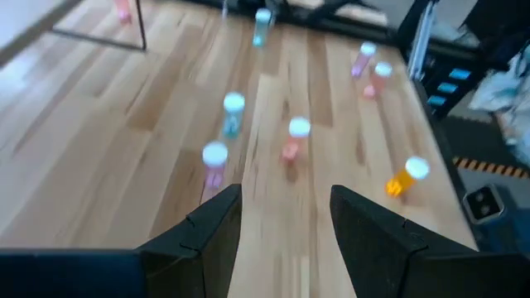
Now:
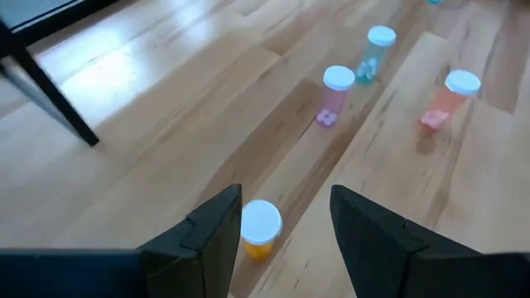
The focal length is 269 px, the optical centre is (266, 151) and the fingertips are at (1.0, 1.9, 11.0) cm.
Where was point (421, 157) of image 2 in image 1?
[292, 185]
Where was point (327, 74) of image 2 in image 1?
[205, 154]
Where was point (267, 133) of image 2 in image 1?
[169, 215]
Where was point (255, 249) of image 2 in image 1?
out of view
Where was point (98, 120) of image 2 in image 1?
out of view
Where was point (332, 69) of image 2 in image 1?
[208, 149]
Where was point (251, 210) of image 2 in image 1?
out of view
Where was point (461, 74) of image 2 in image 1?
[297, 122]
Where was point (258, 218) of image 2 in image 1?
out of view
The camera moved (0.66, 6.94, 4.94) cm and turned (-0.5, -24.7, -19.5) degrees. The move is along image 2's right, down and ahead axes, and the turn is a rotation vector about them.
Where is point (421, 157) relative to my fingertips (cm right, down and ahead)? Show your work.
Match in image 1: (292, 185)
Lens distortion: small
Without the rotation = (292, 185) rotated by (0.5, 24.7, 19.5) degrees = (404, 216)
Disparity in y = 216 − 157 = 59 px
Pixels from centre = 216 − 151 = 65 px
Depth = (focal length × move down − pixels from centre × move ahead) / disparity = (269 × 6.94 − 65 × 4.94) / 59 = (1866.86 − 321.1) / 59 = 1545.76 / 59 = 26.2 cm
Right of the camera = (x − centre x) × depth / focal length = (421 − 266) × 26.2 / 269 = 15.1 cm
Down from the camera = (y − centre y) × depth / focal length = (157 − 151) × 26.2 / 269 = 0.6 cm
From the fingertips = (right, down, depth) − fingertips = (15.1, 0.6, 26.2) − (1.0, 1.9, 11.0) = (14.1, -1.3, 15.2) cm
Would the fingertips close on that exact spot? no
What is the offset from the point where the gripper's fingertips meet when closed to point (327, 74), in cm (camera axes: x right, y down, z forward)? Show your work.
Match in image 1: (205, 154)
Lens distortion: small
Without the rotation = (205, 154) rotated by (0.5, 24.7, 19.5) degrees = (323, 151)
Disparity in y = 151 − 74 = 77 px
Pixels from centre = 151 − 151 = 0 px
Depth = (focal length × move down − pixels from centre × move ahead) / disparity = (269 × 6.94 − 0 × 4.94) / 77 = (1866.86 − 0) / 77 = 1866.86 / 77 = 24.2 cm
Right of the camera = (x − centre x) × depth / focal length = (327 − 266) × 24.2 / 269 = 5.5 cm
Down from the camera = (y − centre y) × depth / focal length = (74 − 151) × 24.2 / 269 = -6.9 cm
From the fingertips = (right, down, depth) − fingertips = (5.5, -6.9, 24.2) − (1.0, 1.9, 11.0) = (4.5, -8.8, 13.2) cm
Would the fingertips close on that exact spot? no
